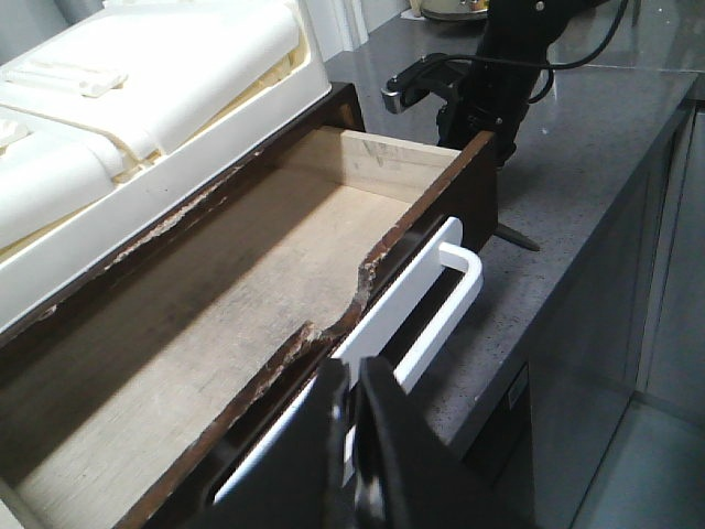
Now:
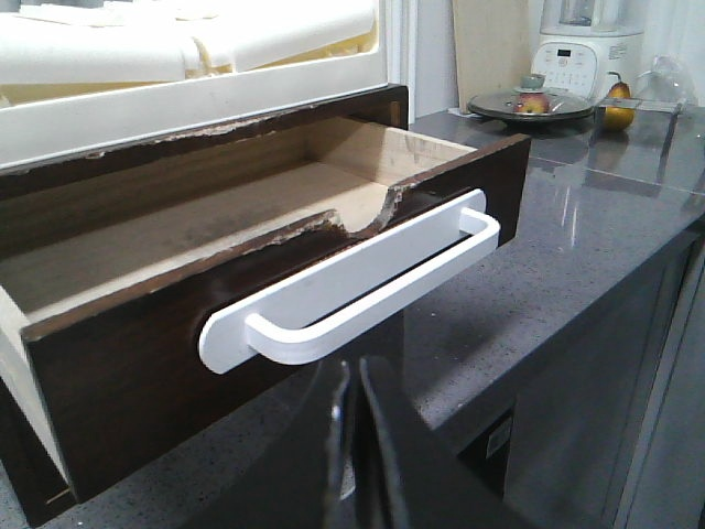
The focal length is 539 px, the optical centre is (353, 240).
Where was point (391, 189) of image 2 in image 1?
[362, 268]
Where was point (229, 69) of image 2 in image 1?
[159, 154]
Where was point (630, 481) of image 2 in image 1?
[645, 345]
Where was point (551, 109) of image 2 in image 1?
out of view
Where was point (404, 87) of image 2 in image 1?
[350, 85]
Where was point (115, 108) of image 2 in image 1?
[50, 254]
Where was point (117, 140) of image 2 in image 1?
[65, 282]
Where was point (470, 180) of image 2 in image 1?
[442, 206]
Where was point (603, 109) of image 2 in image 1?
out of view
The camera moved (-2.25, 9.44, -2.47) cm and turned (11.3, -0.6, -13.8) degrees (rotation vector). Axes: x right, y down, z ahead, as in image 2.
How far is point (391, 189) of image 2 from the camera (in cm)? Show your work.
Match in image 1: (362, 268)
Lens distortion: small
With the camera's turn undone = (362, 268) rotated by (-11.3, 0.6, 13.8) degrees = (348, 378)
Disparity in y = 378 - 189 = 189 px
Pixels from centre = 378 - 240 = 138 px
Depth = (focal length × move down - pixels from centre × move ahead) / disparity = (539 × 9.44 - 138 × (-2.47)) / 189 = (5088.16 - (-340.86)) / 189 = 5429.02 / 189 = 28.7 cm
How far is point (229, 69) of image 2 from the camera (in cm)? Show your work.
Match in image 1: (159, 154)
Lens distortion: small
With the camera's turn undone = (159, 154) rotated by (-11.3, 0.6, 13.8) degrees = (182, 218)
Disparity in y = 218 - 69 = 149 px
Pixels from centre = 218 - 240 = -22 px
Depth = (focal length × move down - pixels from centre × move ahead) / disparity = (539 × 9.44 - (-22) × (-2.47)) / 149 = (5088.16 - 54.34) / 149 = 5033.82 / 149 = 33.8 cm
